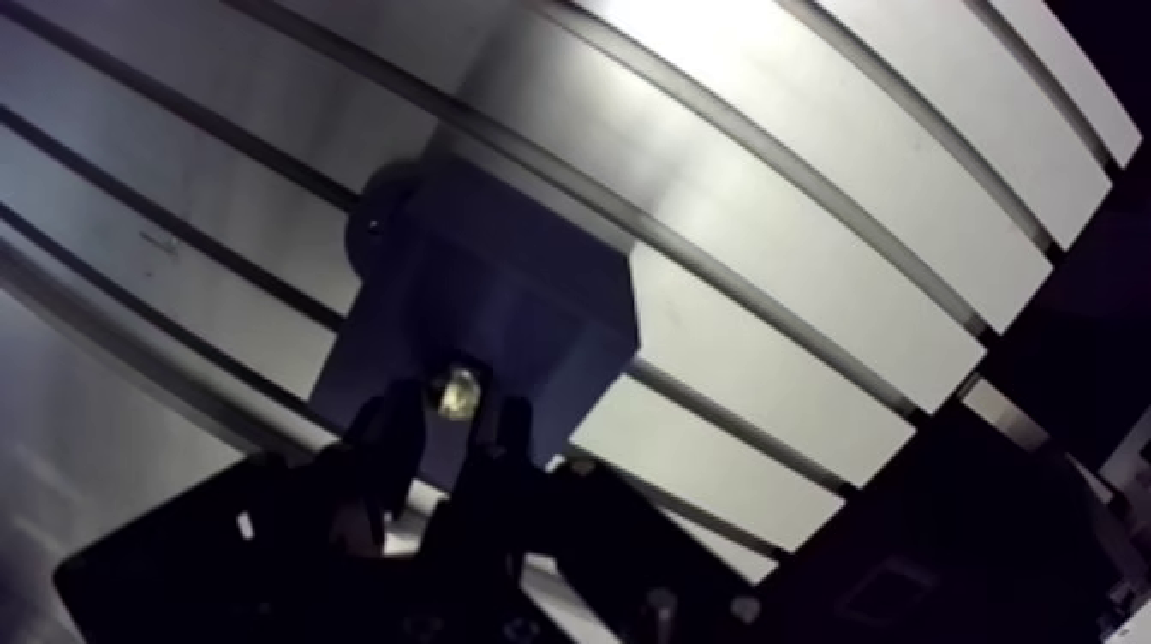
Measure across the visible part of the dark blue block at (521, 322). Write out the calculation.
Real size ≈ 7.6 cm
Opposite edges: (365, 284), (636, 350)
Size in pixels = √((636 − 365)² + (350 − 284)²) = 279 px
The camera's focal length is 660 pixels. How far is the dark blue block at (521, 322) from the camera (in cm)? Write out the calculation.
Depth = focal length × real size / size in pixels = 660 × 7.6 / 279 = 18.0 cm
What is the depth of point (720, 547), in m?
0.311
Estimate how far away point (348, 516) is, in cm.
11.5
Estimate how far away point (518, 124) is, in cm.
22.0
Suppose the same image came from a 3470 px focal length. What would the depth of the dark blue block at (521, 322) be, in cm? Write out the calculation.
Depth = focal length × real size / size in pixels = 3470 × 7.6 / 279 = 94.5 cm
